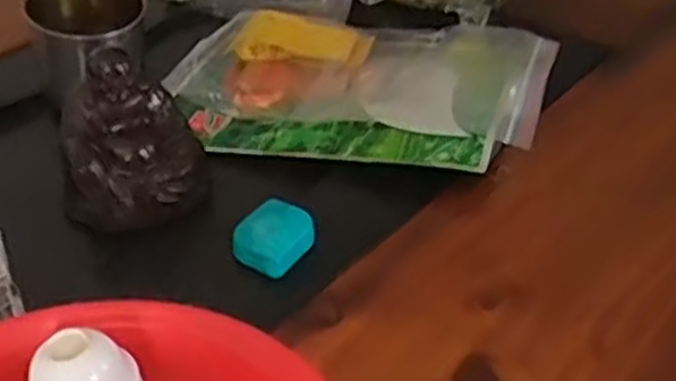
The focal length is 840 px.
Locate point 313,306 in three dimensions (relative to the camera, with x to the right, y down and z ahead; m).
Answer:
(-0.014, 0.065, 0.470)

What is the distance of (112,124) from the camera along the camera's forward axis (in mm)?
540

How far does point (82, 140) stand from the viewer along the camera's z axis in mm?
522

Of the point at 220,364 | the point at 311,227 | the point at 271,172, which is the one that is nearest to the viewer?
the point at 220,364

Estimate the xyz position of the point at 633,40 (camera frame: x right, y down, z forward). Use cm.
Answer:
(27.5, -14.0, 79.2)

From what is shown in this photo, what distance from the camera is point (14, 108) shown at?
2.140 ft

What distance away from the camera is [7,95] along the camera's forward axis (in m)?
0.648

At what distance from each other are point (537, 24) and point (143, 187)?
45.7cm

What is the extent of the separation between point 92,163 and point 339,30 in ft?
0.796

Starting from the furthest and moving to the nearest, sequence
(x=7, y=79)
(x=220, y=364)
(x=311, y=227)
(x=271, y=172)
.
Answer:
(x=7, y=79)
(x=271, y=172)
(x=311, y=227)
(x=220, y=364)

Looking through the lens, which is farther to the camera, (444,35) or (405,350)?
(444,35)

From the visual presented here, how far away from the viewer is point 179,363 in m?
0.415

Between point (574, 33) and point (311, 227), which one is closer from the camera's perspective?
point (311, 227)

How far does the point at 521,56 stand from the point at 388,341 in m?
0.282

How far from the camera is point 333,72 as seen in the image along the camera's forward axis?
2.074 ft

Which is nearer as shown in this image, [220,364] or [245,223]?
[220,364]

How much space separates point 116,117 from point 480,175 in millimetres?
235

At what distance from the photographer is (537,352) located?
16.98 inches

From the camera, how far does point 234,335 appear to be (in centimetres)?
41.3

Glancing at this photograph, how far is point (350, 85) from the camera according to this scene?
0.625 meters

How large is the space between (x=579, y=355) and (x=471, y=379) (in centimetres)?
5.6

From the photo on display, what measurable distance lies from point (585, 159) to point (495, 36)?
40.7 cm

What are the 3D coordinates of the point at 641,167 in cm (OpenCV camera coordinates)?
(36.4, -2.8, 102.1)
